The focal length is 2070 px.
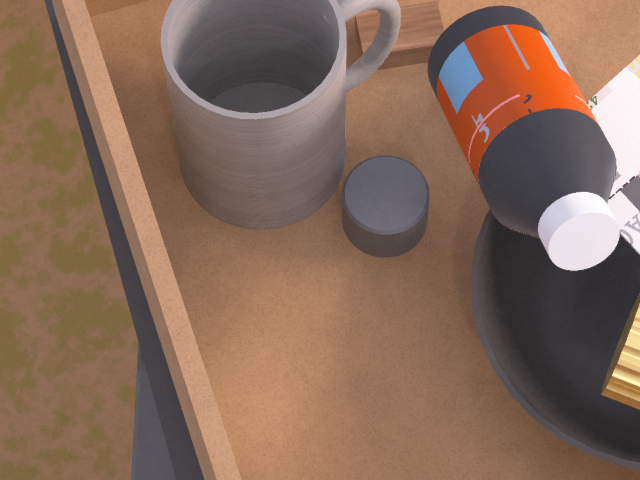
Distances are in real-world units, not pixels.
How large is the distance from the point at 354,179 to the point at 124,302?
91.4 cm

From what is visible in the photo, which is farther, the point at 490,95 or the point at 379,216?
the point at 379,216

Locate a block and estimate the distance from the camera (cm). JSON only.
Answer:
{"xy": [410, 35], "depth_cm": 100.1}

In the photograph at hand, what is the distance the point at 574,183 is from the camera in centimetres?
83.0

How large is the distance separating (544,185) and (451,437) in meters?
0.154

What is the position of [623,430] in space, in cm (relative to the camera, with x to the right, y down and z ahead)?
(13.5, 8.5, 92.2)

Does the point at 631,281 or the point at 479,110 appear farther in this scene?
the point at 631,281

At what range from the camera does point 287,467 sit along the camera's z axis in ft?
3.047

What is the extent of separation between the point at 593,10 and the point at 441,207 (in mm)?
133

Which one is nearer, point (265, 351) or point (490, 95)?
point (490, 95)

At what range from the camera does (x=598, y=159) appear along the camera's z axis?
33.10 inches

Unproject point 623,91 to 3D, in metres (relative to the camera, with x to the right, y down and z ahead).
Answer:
(0.133, -0.065, 0.908)

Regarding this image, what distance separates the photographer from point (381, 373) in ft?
3.107

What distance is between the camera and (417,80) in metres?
1.009

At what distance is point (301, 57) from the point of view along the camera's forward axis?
0.971m

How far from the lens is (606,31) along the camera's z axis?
3.346 feet

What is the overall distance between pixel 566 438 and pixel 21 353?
3.314 ft

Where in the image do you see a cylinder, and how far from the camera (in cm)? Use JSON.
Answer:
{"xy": [385, 206], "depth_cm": 95.0}

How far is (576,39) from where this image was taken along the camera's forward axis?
101.8 centimetres
